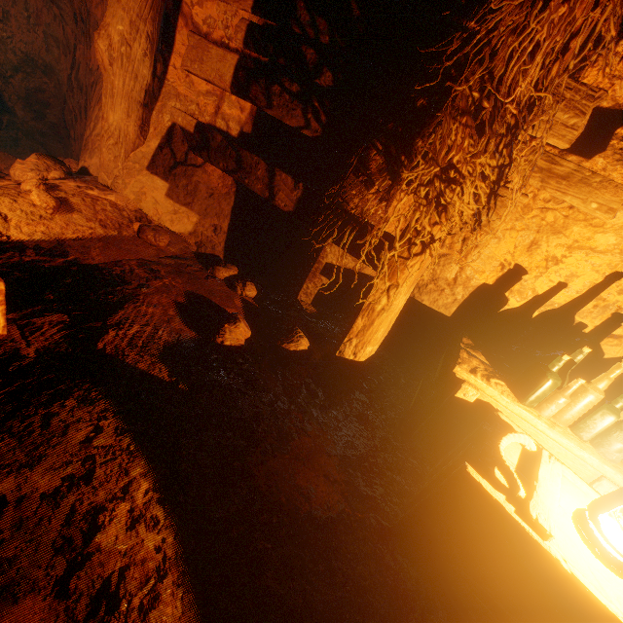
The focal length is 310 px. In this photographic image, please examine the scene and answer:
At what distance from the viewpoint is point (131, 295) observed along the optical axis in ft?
6.90

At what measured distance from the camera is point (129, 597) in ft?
3.10

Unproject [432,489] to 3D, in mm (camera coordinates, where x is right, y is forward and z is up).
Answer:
(574, 1475, -841)

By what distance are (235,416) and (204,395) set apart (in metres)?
0.19

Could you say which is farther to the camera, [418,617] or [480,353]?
[480,353]

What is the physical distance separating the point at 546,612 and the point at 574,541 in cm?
27

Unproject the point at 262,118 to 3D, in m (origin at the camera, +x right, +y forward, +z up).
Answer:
(-0.40, 2.54, 1.58)

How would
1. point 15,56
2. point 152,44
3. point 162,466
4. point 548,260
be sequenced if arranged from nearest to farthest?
point 162,466
point 548,260
point 152,44
point 15,56

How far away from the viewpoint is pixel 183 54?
98.0 inches

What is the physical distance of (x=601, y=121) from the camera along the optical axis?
1.61 metres

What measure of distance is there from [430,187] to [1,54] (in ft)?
21.7

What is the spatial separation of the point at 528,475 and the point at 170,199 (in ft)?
10.1

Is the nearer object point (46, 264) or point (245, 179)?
point (46, 264)

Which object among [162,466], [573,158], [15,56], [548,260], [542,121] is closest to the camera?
[162,466]

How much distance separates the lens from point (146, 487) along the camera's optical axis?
1.14 m

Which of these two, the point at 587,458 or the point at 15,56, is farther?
the point at 15,56

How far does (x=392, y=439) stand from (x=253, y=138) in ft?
8.44

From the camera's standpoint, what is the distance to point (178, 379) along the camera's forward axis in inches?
63.6

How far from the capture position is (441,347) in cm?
258

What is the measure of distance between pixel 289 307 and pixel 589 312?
2.23 m

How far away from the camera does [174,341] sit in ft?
6.28

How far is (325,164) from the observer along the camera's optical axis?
2.53 m

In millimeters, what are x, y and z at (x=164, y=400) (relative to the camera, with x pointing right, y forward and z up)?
(-691, 1470, -420)
